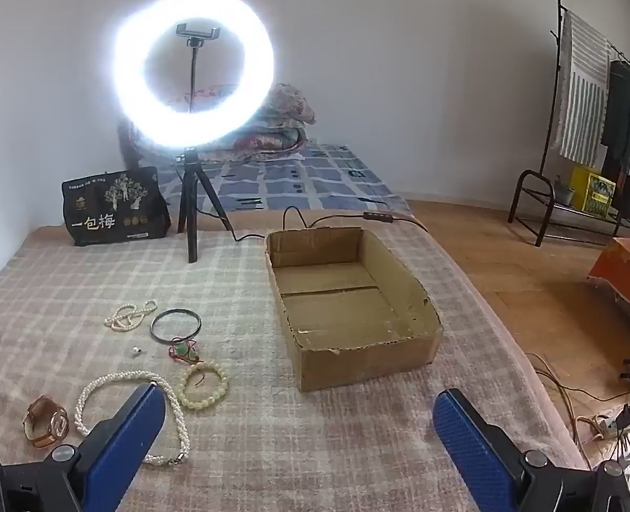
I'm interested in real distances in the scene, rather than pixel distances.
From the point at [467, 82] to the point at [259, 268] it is 182.0 cm.
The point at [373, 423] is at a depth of 28.7 cm.
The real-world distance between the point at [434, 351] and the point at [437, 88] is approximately 177.7 cm.
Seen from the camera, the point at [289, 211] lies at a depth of 75.0 cm.
